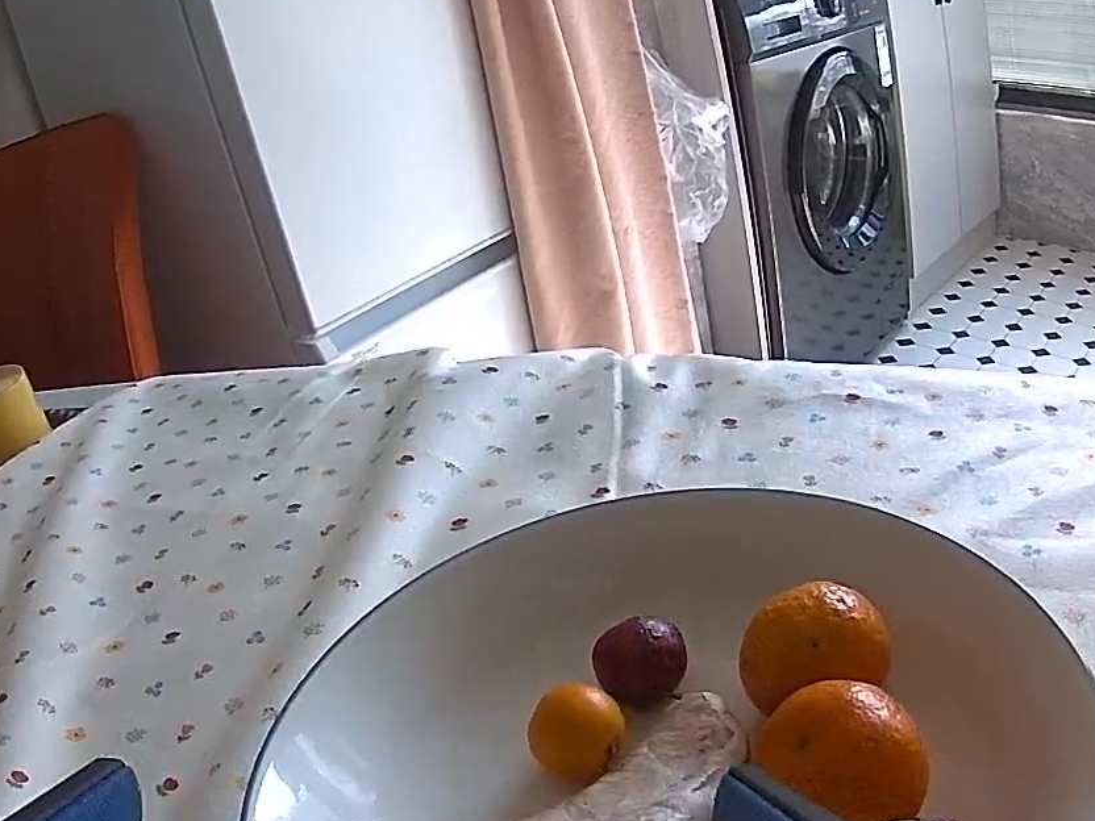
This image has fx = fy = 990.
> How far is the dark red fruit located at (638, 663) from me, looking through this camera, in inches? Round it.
About 10 in
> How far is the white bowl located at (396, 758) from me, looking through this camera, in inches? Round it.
About 10 in
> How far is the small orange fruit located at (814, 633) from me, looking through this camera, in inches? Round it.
About 9 in
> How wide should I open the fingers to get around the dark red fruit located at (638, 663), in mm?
About 26 mm
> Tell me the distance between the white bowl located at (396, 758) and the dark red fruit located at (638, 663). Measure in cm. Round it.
About 7 cm
